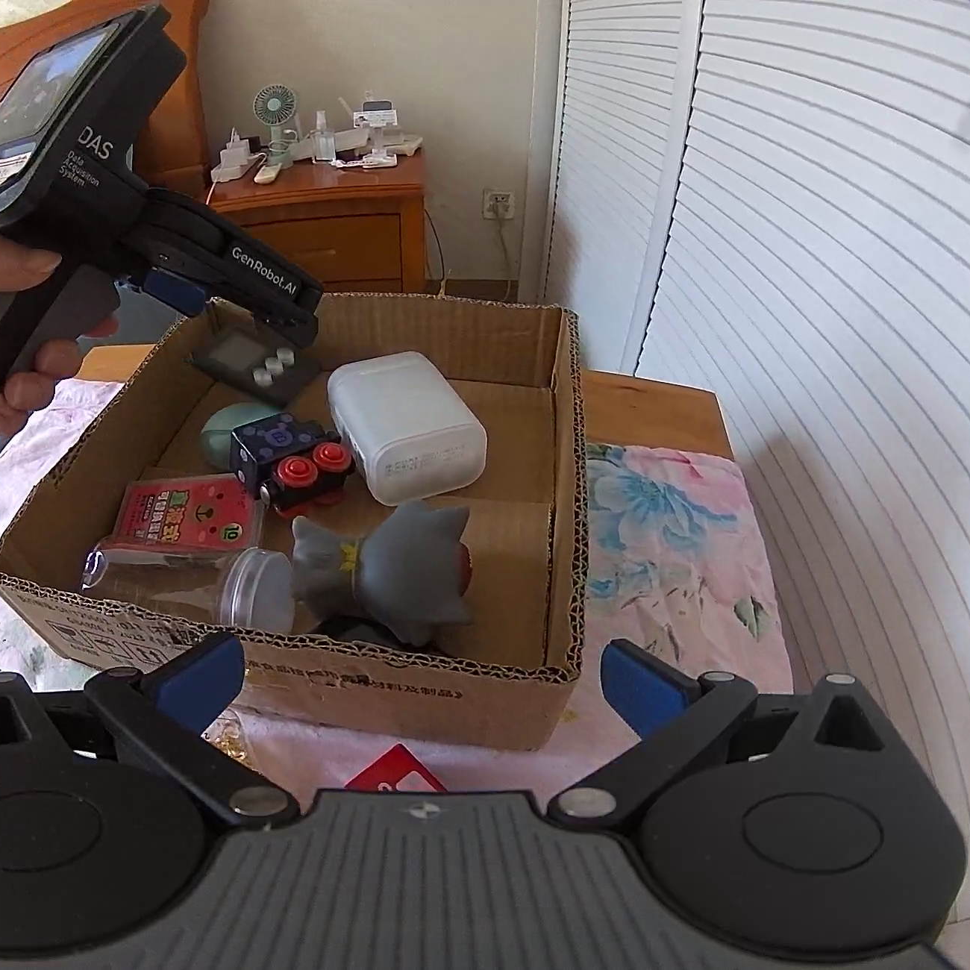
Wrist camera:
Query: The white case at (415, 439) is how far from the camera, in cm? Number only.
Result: 26.0
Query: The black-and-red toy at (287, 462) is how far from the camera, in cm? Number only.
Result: 25.9
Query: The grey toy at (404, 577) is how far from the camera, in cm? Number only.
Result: 21.8
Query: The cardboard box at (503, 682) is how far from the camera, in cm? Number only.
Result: 16.2
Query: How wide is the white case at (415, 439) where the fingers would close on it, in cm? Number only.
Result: 6.2
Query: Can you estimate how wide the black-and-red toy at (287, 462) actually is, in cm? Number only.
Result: 5.6
